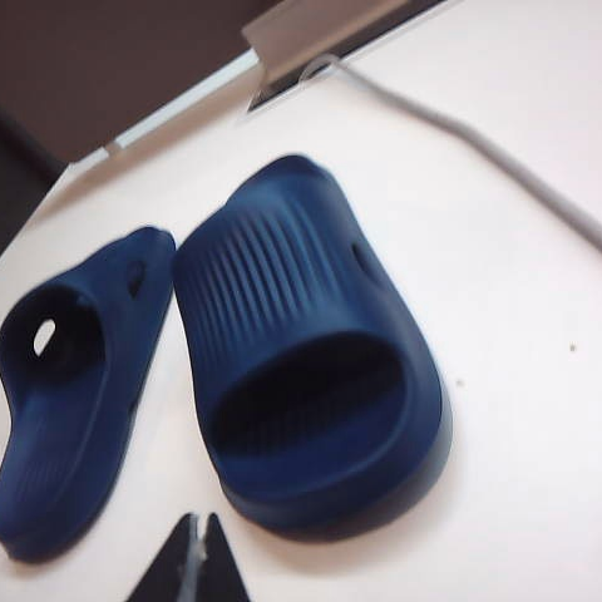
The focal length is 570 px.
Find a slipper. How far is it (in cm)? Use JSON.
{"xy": [73, 391], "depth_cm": 38.8}
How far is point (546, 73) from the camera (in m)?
0.33
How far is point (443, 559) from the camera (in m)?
0.19
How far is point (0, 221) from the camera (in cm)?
327.4
